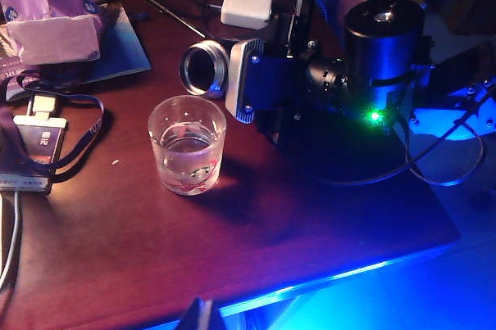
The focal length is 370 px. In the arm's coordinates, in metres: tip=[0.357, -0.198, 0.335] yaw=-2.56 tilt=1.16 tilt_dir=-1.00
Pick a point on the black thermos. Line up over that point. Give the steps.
Black thermos: at (204, 69)
Going straight down, the gripper lands: below the picture
Gap right in the picture ~ -0.026 m
Gap up in the picture ~ 0.260 m
Picture right, in the arm's axes = (cos(yaw), sin(yaw)) = (cos(-2.56), sin(-2.56)) = (-0.836, -0.549)
Picture up, in the arm's axes = (-sin(yaw), cos(yaw)) = (0.549, -0.836)
Move = gap right * picture right + gap up * picture up = -0.026 * (-0.836, -0.549) + 0.260 * (0.549, -0.836) = (0.164, -0.203) m
New position = tip + move = (0.357, -0.198) + (0.164, -0.203) = (0.521, -0.401) m
Length of the move = sqrt(0.164**2 + (-0.203)**2) = 0.261 m
Lined up to begin with (within 0.02 m)? 0.261 >= 0.02, so no
